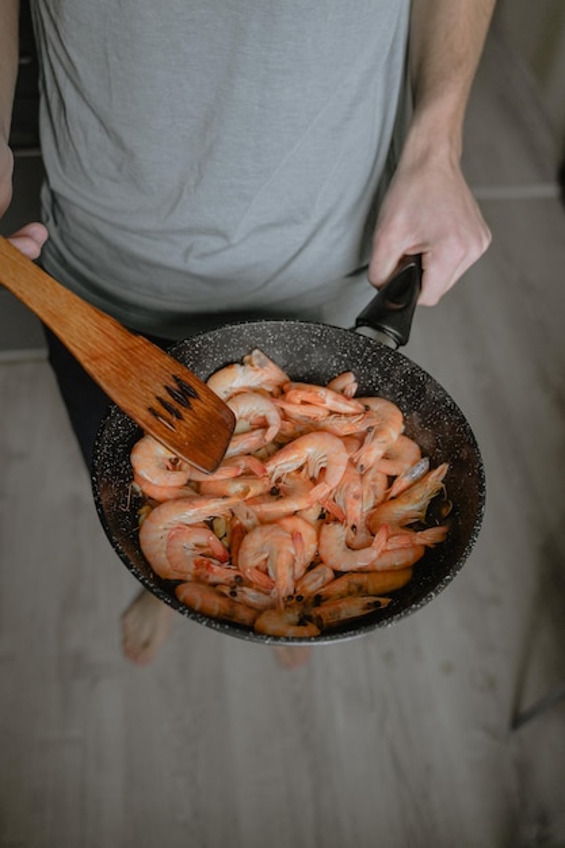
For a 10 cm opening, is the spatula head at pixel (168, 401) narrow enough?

yes

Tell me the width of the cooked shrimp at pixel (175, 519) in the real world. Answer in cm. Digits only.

1.8

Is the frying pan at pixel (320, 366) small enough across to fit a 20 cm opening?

no

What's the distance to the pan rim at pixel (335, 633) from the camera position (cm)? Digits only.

76.0

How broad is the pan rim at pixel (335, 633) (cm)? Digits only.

25.7

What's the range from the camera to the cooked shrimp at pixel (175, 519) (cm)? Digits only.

81.4

